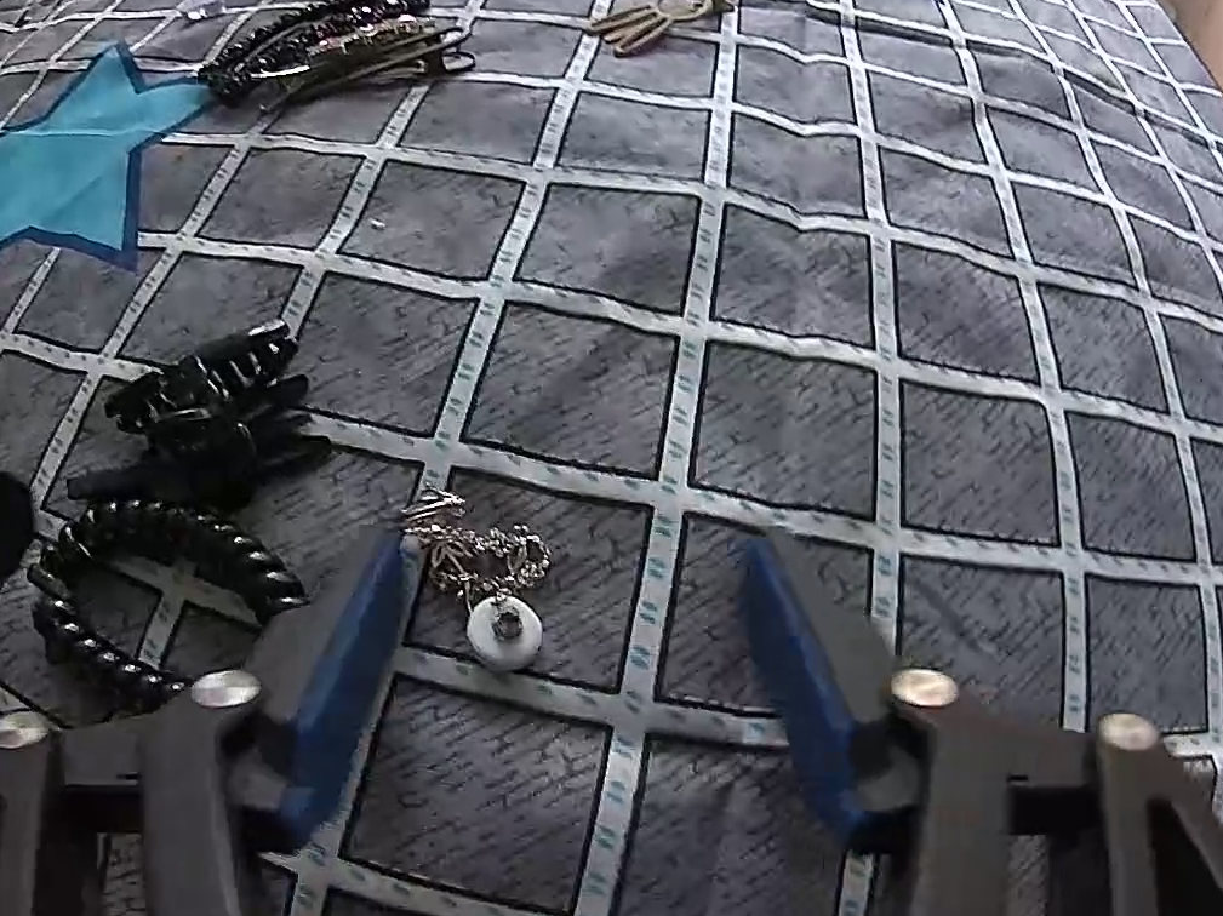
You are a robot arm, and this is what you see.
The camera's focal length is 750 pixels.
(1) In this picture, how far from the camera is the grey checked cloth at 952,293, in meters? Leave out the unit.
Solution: 0.160
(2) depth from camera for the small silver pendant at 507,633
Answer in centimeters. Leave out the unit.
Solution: 11.6
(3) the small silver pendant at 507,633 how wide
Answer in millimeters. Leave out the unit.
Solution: 12
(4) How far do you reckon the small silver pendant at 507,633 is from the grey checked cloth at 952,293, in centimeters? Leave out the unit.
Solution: 12.5
